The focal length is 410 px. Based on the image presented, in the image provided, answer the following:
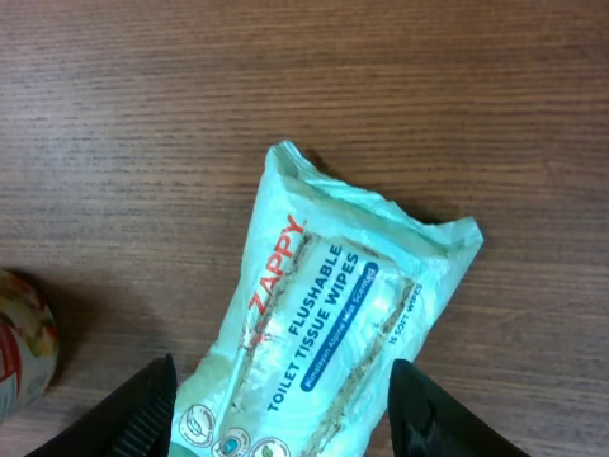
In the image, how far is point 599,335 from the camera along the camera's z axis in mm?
155

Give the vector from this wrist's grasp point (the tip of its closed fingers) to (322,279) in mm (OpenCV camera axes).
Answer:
(11, -18, 37)

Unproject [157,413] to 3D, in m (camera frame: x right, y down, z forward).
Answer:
(-0.029, 0.037, 0.081)

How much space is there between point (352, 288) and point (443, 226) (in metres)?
0.037

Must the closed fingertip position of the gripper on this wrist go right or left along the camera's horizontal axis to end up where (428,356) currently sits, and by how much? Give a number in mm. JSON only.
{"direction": "right", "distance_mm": 53}

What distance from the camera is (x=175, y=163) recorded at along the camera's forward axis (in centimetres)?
16.6

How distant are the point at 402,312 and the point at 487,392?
5.6cm

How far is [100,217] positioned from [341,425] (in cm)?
12.5

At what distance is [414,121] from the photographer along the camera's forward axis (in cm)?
15.7

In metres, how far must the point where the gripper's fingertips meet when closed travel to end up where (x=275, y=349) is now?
0.041

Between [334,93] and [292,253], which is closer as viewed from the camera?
[292,253]

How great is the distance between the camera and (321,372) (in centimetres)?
13.8

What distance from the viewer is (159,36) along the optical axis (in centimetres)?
16.4

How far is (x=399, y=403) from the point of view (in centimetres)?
8.7

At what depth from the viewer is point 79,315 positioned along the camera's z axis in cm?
17.2

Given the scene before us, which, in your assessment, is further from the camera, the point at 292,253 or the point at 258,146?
the point at 258,146

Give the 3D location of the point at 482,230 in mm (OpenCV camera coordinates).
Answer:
(66, 1, 157)

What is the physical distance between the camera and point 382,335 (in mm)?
136

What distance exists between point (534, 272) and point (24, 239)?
209 millimetres

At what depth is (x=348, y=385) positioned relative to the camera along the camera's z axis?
138 millimetres

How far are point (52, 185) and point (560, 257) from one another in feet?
0.671

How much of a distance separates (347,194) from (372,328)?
0.045 meters

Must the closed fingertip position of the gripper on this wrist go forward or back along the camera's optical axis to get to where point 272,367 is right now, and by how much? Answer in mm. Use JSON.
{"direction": "forward", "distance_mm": 41}

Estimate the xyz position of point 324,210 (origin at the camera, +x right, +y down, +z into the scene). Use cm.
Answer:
(0.6, -0.6, 13.4)
